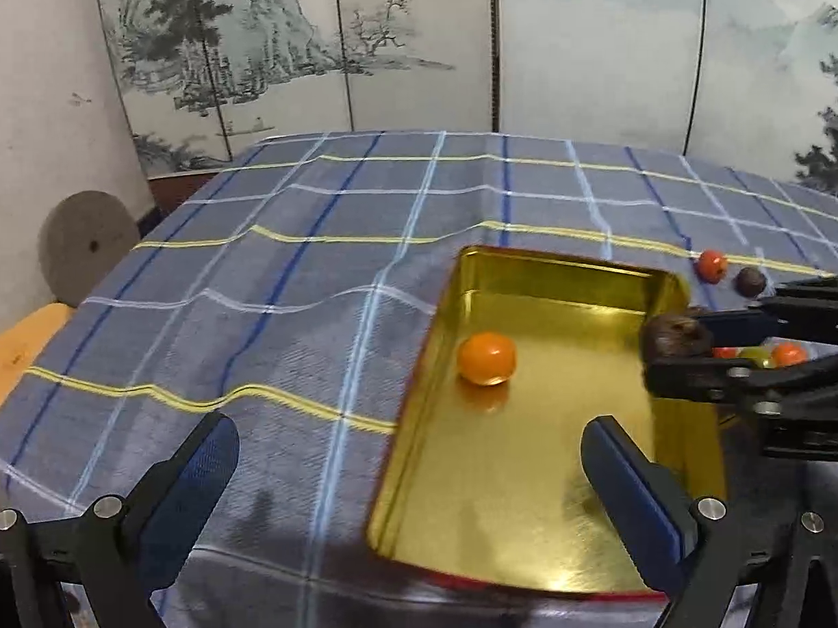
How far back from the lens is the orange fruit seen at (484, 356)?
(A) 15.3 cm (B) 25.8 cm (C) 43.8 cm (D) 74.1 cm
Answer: B
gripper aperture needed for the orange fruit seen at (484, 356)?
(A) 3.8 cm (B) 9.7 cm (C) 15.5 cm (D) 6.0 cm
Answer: A
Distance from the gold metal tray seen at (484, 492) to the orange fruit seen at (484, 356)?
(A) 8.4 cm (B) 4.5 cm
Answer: A
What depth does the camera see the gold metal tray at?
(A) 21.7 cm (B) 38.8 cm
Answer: A
